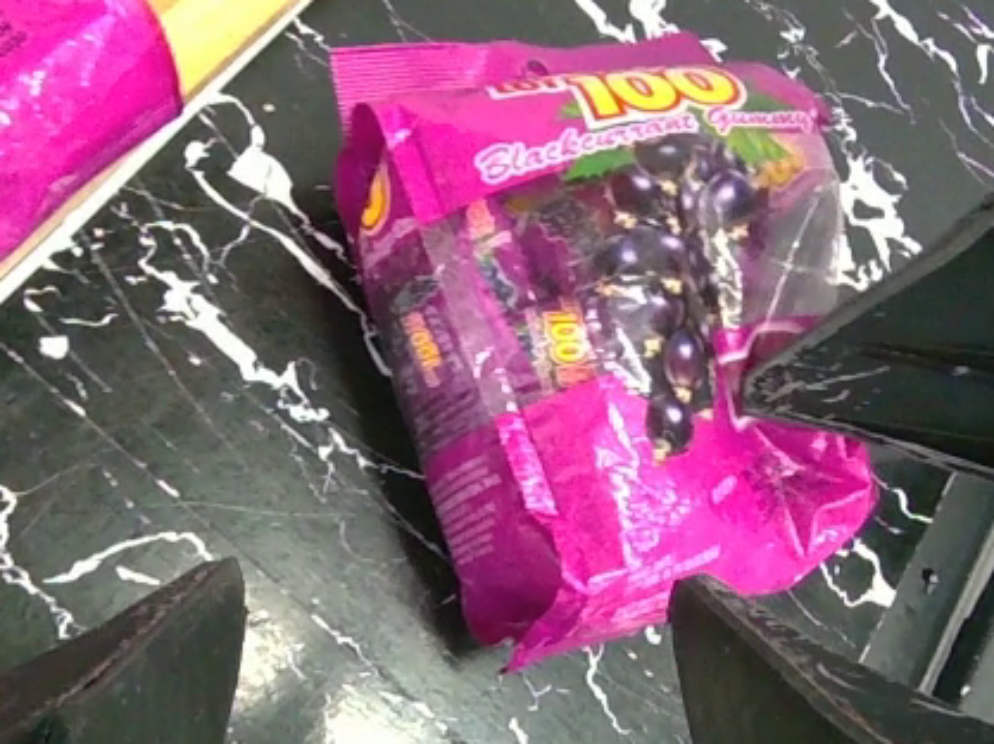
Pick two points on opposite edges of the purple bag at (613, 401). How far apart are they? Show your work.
Actual size ≈ 15.7 cm
Edges: (570, 51), (641, 627)
Size in pixels = √((641 - 570)² + (627 - 51)²) = 580 px
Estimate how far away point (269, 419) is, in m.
0.26
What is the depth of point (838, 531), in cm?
25.9
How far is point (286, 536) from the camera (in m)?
0.26
